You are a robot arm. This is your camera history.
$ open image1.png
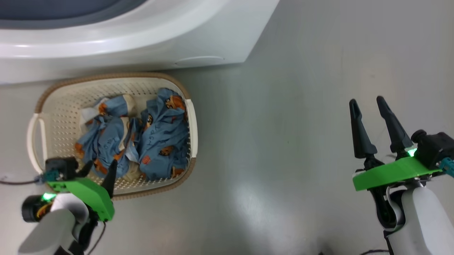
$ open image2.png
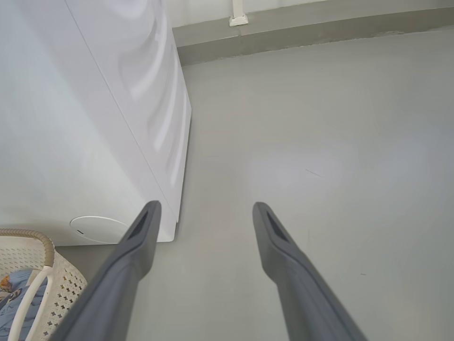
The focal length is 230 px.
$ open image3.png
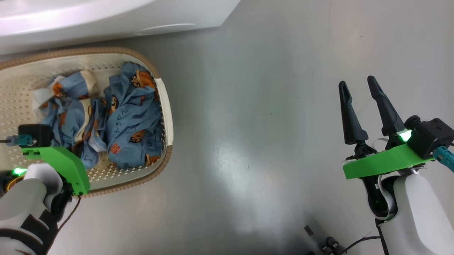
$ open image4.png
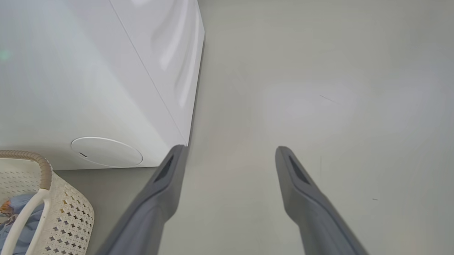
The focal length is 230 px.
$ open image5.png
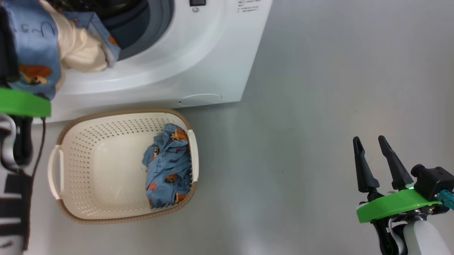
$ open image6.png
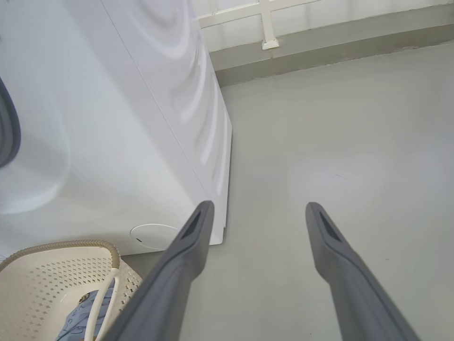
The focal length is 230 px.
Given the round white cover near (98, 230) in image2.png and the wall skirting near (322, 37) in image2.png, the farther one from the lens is the wall skirting.
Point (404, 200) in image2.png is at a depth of 459 mm.
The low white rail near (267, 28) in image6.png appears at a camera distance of 1025 mm.
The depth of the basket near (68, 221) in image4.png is 315 mm.
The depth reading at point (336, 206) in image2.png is 464 mm.
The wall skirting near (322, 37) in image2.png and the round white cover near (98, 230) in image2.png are 982 mm apart.
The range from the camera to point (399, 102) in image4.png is 446 mm.
